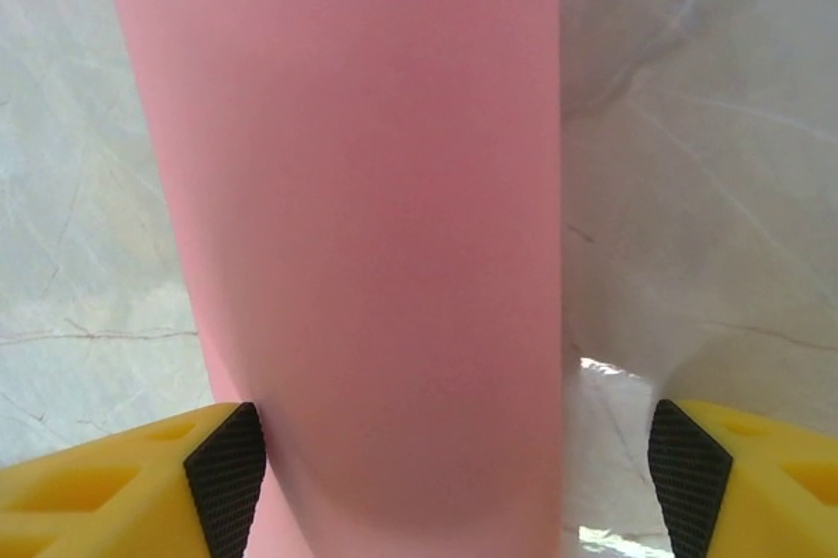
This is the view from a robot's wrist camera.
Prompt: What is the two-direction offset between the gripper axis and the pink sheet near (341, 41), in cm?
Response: Just 1.7 cm to the left and 6.0 cm up.

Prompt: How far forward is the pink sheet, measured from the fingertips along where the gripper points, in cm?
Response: Approximately 1.5 cm.

